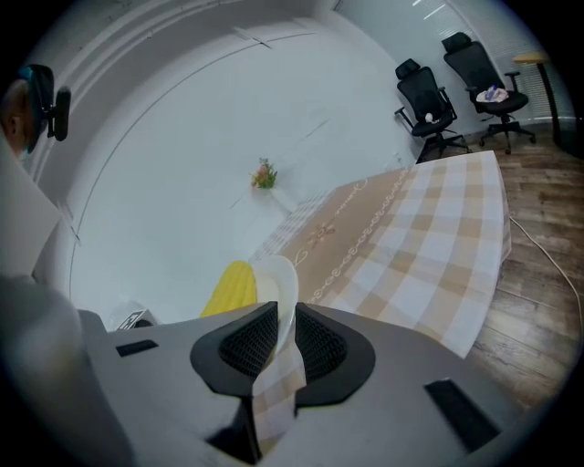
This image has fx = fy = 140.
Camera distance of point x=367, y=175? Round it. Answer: I'd estimate 105 cm.
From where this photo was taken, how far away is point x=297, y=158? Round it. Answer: 88 cm, roughly.
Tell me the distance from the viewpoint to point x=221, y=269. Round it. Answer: I'd estimate 85 cm.
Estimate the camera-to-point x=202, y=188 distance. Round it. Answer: About 76 cm from the camera.
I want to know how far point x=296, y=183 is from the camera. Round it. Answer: Point x=296, y=183 sits about 91 cm away.
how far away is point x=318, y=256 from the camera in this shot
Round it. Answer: Approximately 31 cm.
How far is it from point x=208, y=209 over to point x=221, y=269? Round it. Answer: approx 40 cm
